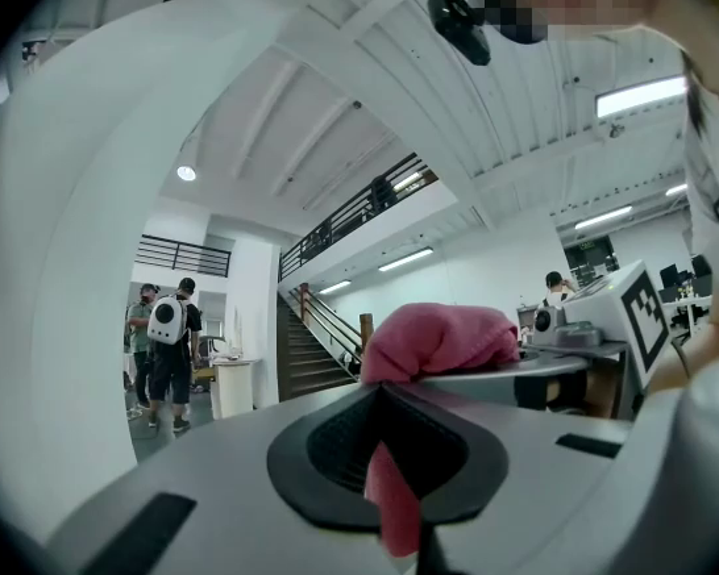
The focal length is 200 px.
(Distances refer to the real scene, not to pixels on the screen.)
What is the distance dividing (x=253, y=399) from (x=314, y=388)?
795 millimetres

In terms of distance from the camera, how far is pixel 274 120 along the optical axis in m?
4.102

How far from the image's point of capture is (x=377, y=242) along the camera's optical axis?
10.245ft

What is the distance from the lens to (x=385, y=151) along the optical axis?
524.5cm

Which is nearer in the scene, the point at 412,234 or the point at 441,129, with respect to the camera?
the point at 441,129

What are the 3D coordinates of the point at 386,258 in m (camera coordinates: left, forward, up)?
(-0.574, 4.191, 0.628)

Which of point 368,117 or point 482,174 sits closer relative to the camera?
point 482,174

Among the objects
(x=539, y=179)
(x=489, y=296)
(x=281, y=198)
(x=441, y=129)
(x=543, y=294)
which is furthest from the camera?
(x=281, y=198)

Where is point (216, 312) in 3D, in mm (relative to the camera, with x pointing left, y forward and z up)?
(4255, 5271, -720)

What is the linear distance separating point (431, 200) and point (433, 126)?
3.749ft

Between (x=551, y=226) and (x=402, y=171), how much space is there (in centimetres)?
254.5

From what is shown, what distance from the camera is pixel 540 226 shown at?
2.232 m

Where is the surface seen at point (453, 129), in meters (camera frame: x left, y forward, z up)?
(-0.832, 1.421, 1.479)

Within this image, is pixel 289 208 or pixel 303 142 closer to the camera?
pixel 303 142

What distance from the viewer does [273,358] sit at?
1.913 meters

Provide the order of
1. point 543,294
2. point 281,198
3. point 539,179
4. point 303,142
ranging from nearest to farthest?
point 539,179, point 543,294, point 303,142, point 281,198

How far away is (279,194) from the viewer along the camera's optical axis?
6.736 metres

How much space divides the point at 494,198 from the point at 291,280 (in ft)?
16.365

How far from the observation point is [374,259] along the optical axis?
423.1 centimetres

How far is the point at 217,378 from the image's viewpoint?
69.98 inches

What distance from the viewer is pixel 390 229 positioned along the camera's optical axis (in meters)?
2.897

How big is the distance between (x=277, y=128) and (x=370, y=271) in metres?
4.666

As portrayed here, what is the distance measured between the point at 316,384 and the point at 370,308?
2.489 metres
